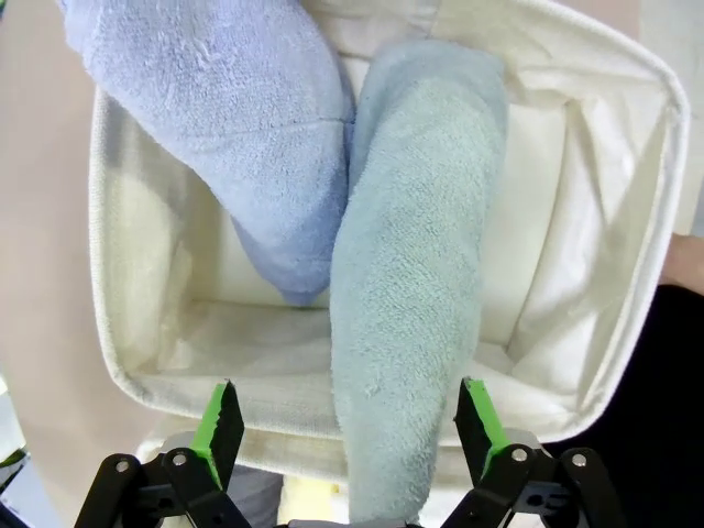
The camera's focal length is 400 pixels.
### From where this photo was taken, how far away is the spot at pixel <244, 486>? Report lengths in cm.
From where the picture was taken, the spot at pixel <244, 486> is about 27.0 cm away.

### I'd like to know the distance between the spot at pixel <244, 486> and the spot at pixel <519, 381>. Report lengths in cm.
The spot at pixel <244, 486> and the spot at pixel <519, 381> are 21.6 cm apart.

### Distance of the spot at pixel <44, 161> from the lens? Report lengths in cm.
In this image, the depth of the spot at pixel <44, 161> is roughly 27.0 cm.

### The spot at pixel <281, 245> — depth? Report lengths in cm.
The distance between the lens and the spot at pixel <281, 245> is 21.9 cm.

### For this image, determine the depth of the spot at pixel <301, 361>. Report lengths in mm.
The spot at pixel <301, 361> appears at a camera distance of 228 mm.

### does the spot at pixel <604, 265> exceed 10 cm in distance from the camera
Yep

